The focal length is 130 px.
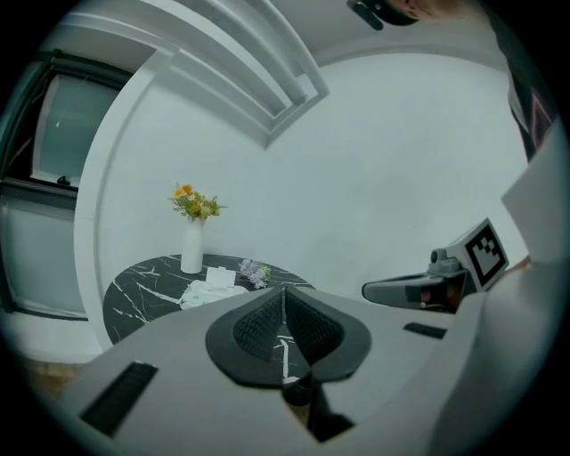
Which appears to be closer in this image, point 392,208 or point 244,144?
point 392,208

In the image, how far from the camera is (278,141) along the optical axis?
98.8 cm

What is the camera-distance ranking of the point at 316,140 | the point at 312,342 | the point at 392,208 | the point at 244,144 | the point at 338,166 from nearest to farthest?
the point at 312,342, the point at 392,208, the point at 338,166, the point at 316,140, the point at 244,144

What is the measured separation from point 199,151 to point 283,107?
885 millimetres

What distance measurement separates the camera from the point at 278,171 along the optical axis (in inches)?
37.15

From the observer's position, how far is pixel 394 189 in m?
0.504

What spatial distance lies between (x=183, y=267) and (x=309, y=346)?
1.992 feet

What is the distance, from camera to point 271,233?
0.905 meters

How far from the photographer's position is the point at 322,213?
70.8cm

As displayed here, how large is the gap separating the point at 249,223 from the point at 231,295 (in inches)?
29.81

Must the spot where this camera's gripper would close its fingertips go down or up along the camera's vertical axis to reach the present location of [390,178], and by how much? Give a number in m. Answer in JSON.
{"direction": "up", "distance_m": 0.276}

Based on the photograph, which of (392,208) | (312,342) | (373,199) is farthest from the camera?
(373,199)

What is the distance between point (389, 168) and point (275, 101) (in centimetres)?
109.5

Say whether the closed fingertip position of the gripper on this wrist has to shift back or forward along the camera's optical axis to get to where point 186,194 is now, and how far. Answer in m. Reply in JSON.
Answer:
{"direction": "forward", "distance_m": 0.326}

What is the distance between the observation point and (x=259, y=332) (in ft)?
0.230

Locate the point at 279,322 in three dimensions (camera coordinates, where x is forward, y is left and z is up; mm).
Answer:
(93, 4, -77)

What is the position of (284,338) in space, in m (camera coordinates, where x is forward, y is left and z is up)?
(0.269, 0.000, -0.274)

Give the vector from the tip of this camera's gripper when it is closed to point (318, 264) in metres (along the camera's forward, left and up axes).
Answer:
(0.578, -0.172, -0.151)

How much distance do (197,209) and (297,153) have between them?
722mm

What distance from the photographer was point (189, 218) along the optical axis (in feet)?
1.603

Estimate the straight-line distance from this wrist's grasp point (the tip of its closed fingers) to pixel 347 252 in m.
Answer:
0.584

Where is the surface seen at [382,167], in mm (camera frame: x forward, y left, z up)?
(539, -476, 283)

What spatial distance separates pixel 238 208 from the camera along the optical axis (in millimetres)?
947

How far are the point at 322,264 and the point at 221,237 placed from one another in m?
0.667

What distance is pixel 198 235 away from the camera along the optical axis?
1.654 feet

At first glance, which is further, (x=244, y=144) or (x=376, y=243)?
(x=244, y=144)

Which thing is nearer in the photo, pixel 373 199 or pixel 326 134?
pixel 373 199
